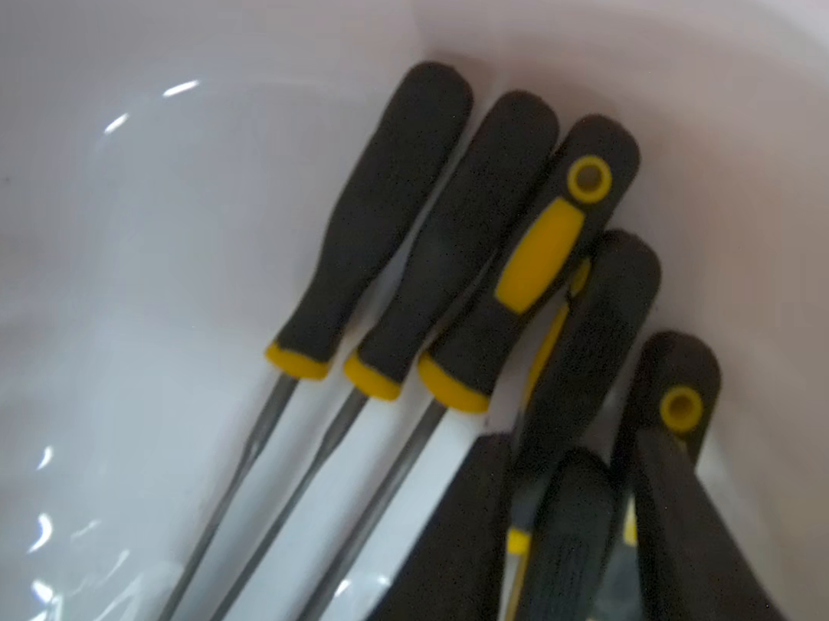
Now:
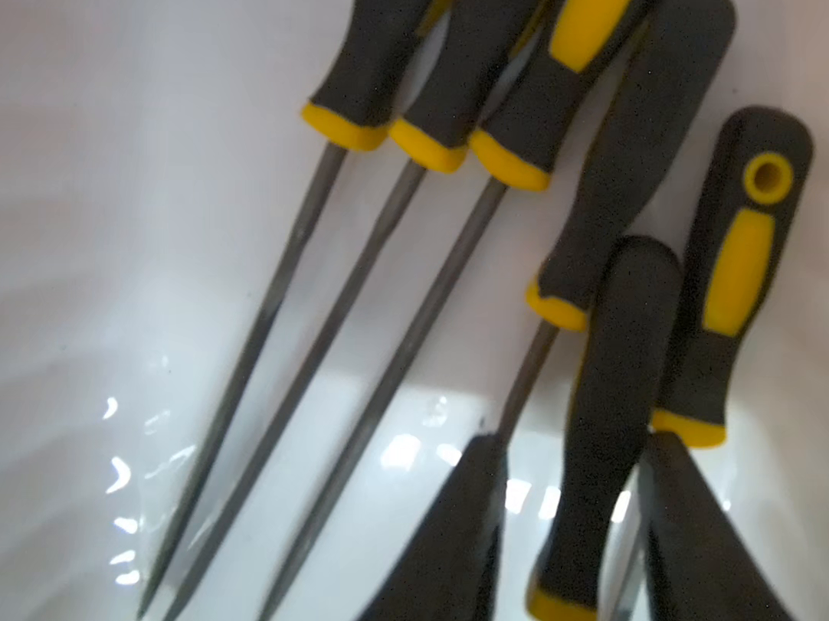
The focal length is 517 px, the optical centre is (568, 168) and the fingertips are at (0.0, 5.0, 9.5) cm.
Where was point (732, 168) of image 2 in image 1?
[651, 395]
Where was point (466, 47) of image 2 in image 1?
[420, 301]
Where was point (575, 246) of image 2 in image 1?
[519, 479]
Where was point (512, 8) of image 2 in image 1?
[465, 263]
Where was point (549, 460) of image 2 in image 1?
out of view
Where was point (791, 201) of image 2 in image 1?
[701, 427]
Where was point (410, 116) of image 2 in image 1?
[363, 352]
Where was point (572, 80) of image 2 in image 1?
[514, 319]
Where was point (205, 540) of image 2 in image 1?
out of view
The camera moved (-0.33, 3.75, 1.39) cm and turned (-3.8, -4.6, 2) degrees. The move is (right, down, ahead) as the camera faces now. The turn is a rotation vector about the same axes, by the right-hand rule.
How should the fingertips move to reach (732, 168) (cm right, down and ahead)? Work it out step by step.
Same point in image 1: (651, 395)
Lens distortion: small
Corrected for the turn = (651, 395) rotated by (3.8, 4.6, -2) degrees = (699, 355)
Parallax in y = 355 - 168 = 187 px
Pixels from centre = 355 - 168 = 187 px
Depth = (focal length * move down - pixels from centre * move ahead) / parallax = (517 * 3.75 - 187 * 1.39) / 187 = (1938.75 - 259.93) / 187 = 1678.82 / 187 = 9.0 cm
Right of the camera = (x - centre x) * depth / focal length = (732 - 568) * 9.0 / 517 = 2.9 cm
Down from the camera = (y - centre y) * depth / focal length = (168 - 168) * 9.0 / 517 = 0.0 cm
Offset = (right, down, depth) - fingertips = (2.9, 0.0, 9.0) - (0.0, 5.0, 9.5) = (2.9, -5.0, -0.5) cm
Is that point where the fingertips would close? no
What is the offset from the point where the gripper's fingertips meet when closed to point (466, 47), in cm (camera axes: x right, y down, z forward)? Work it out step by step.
Same point in image 1: (420, 301)
Lens distortion: small
Corrected for the turn = (420, 301) rotated by (3.8, 4.6, -2) degrees = (470, 267)
Parallax in y = 267 - 47 = 220 px
Pixels from centre = 267 - 168 = 99 px
Depth = (focal length * move down - pixels from centre * move ahead) / parallax = (517 * 3.75 - 99 * 1.39) / 220 = (1938.75 - 137.61) / 220 = 1801.14 / 220 = 8.2 cm
Right of the camera = (x - centre x) * depth / focal length = (466 - 568) * 8.2 / 517 = -1.6 cm
Down from the camera = (y - centre y) * depth / focal length = (47 - 168) * 8.2 / 517 = -1.9 cm
Offset = (right, down, depth) - fingertips = (-1.6, -1.9, 8.2) - (0.0, 5.0, 9.5) = (-1.6, -6.9, -1.3) cm
Is that point where the fingertips would close? no
